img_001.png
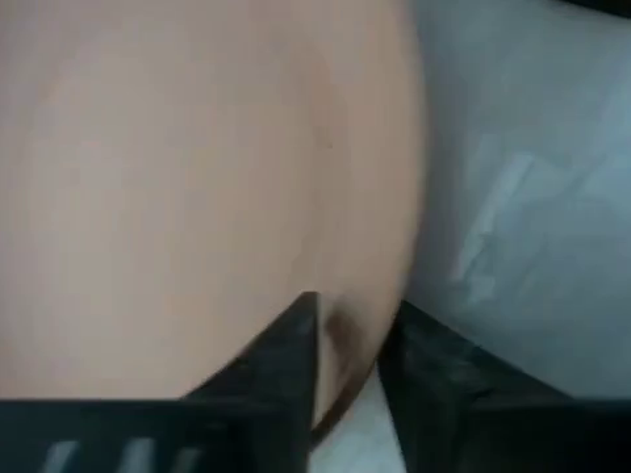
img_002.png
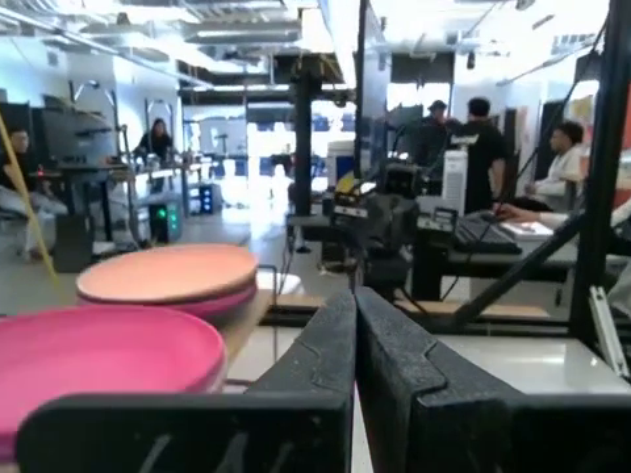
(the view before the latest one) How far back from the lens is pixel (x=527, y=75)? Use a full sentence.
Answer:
The range from the camera to pixel (x=527, y=75) is 95 millimetres.
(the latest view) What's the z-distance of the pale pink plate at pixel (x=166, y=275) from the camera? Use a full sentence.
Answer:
Seen from the camera, the pale pink plate at pixel (x=166, y=275) lies at a depth of 443 millimetres.
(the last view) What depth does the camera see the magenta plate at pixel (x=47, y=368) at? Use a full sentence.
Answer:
The distance from the camera to the magenta plate at pixel (x=47, y=368) is 309 millimetres.
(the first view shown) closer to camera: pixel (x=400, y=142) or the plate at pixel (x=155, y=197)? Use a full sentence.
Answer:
Looking at pixel (x=400, y=142) and the plate at pixel (x=155, y=197), what sits nearer the lens is pixel (x=400, y=142).
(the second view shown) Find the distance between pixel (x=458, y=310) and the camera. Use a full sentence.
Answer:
From the lens, pixel (x=458, y=310) is about 793 millimetres away.
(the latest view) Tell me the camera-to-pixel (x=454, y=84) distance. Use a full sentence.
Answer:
Along the camera's viewing axis, pixel (x=454, y=84) is 5029 millimetres out.
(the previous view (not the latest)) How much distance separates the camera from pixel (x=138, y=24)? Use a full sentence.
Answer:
The distance from the camera to pixel (x=138, y=24) is 153 millimetres.
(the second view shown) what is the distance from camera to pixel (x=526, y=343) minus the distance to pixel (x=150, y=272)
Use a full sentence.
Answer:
The depth gap between pixel (x=150, y=272) and the farther pixel (x=526, y=343) is 283 millimetres.
